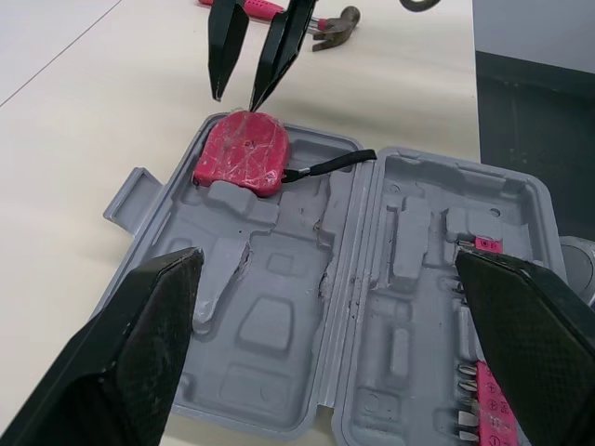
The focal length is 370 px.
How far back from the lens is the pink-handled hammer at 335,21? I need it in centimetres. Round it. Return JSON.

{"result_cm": 37}

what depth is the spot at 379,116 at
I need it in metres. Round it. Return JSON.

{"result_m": 0.31}

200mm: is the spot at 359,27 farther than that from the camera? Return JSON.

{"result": true}

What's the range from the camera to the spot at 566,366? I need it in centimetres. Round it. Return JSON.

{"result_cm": 6}

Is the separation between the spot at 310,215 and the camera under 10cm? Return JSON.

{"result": false}

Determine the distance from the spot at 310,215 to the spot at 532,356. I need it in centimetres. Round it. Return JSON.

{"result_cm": 18}

